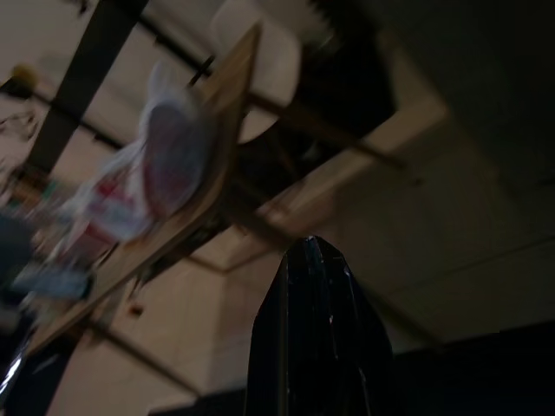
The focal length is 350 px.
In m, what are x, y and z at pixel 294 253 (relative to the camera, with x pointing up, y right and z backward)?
(-0.012, 0.003, -0.093)

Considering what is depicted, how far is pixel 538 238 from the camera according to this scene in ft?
2.712

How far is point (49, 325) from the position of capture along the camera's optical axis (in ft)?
3.133

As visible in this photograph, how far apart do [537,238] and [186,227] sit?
0.795 m

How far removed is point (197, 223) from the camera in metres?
0.580

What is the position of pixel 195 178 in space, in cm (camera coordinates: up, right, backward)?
(5.1, -15.4, -63.7)

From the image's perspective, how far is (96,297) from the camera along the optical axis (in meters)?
0.807

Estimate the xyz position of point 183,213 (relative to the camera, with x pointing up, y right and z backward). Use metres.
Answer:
(-0.011, -0.172, -0.624)

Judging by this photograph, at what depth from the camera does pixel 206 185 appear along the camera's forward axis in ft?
1.983

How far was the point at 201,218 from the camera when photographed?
0.573 meters

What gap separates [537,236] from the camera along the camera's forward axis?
832mm

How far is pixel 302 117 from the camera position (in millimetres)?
910

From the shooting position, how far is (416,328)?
0.839m
